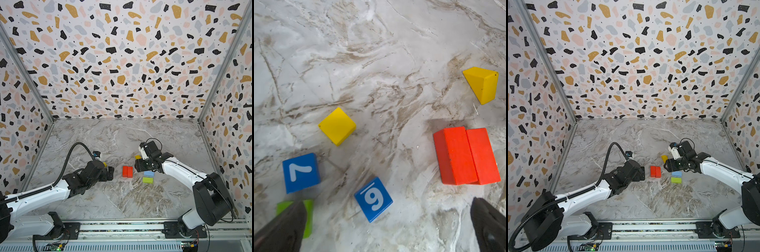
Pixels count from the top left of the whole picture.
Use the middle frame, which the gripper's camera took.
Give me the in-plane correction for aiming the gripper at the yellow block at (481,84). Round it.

5in to the right / 1in up

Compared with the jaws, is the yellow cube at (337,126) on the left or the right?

left

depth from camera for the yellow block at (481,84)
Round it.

10in

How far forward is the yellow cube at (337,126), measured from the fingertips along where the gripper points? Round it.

4in

